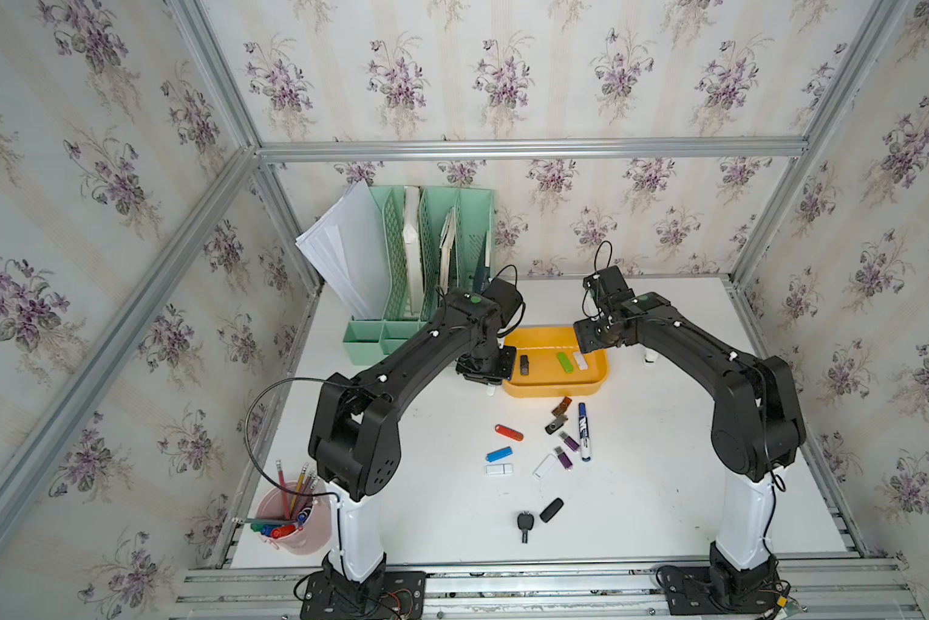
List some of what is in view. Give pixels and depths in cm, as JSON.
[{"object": "blue usb drive", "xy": [505, 453], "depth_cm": 91.2}, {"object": "red usb drive", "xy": [506, 431], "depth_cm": 94.5}, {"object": "white book in organizer", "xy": [411, 235], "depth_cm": 94.5}, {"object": "black oval usb drive", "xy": [557, 503], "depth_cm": 84.6}, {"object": "white paper stack", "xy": [350, 242], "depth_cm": 96.0}, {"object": "small white usb drive", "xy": [490, 469], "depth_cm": 88.2}]
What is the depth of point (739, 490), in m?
0.577
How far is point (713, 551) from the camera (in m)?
0.679
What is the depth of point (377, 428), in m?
0.477
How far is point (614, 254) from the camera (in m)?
1.236
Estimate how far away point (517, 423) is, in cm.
95.6
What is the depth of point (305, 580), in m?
0.750
